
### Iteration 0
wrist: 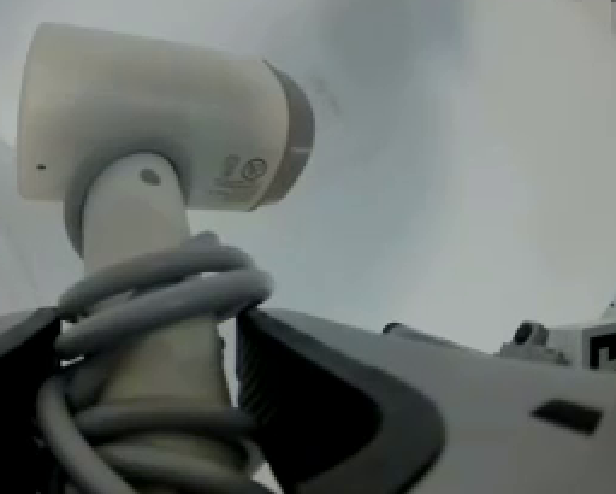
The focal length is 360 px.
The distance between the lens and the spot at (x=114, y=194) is 4 in.
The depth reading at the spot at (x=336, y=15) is 16 in.
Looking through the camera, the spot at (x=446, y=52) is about 20 in away.

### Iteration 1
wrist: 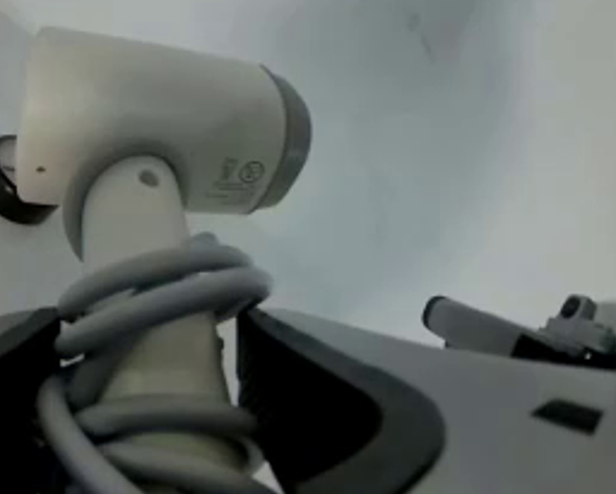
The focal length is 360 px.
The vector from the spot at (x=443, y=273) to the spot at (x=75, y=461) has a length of 27 in.
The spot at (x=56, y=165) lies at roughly 4 in from the camera.
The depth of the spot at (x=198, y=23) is 12 in.
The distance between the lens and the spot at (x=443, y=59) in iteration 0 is 20 in.
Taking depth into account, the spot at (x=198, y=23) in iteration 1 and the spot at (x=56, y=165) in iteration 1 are 12 in apart.
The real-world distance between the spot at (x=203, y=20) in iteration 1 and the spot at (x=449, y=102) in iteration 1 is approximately 14 in.
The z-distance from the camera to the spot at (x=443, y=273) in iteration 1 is 27 in.
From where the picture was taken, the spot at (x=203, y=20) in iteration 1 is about 12 in away.
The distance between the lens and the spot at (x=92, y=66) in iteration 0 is 3 in.
